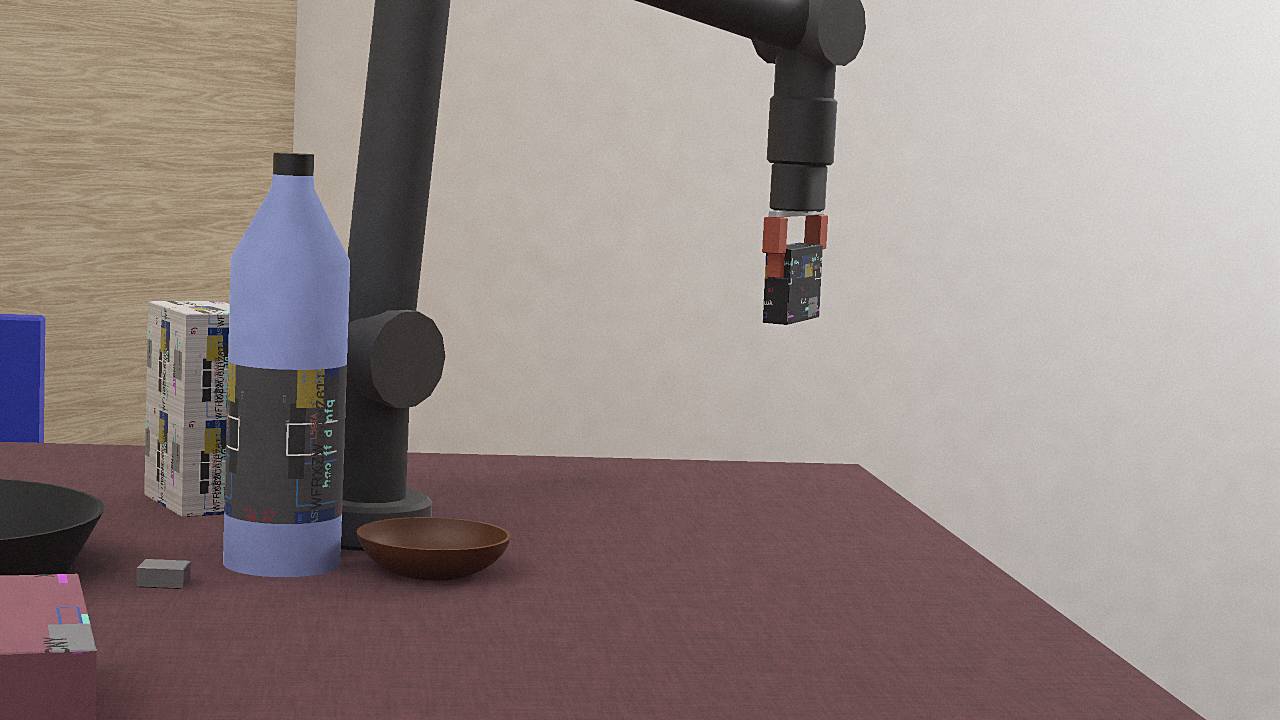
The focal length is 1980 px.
Q1. Given 3.2 feet, is the box located at x=794, y=286 nearer the camera than that?
1: Yes 2: No
A1. 2

Q2. 9 feet — is the bottle located at x=286, y=383 closer than that to the camera?
1: Yes 2: No
A2. 1

Q3. The spot at pixel x=984, y=138 and the spot at pixel x=482, y=513: which is further from the camera?
1: the spot at pixel x=482, y=513 2: the spot at pixel x=984, y=138
A3. 2

Q4. Please compare the spot at pixel x=178, y=89 and the spot at pixel x=272, y=409 and say which is nearer to the camera.
1: the spot at pixel x=272, y=409 2: the spot at pixel x=178, y=89
A4. 1

Q5. How far back from the lens is the bowl located at x=433, y=538?
1: 5 feet 2: 11 feet
A5. 1

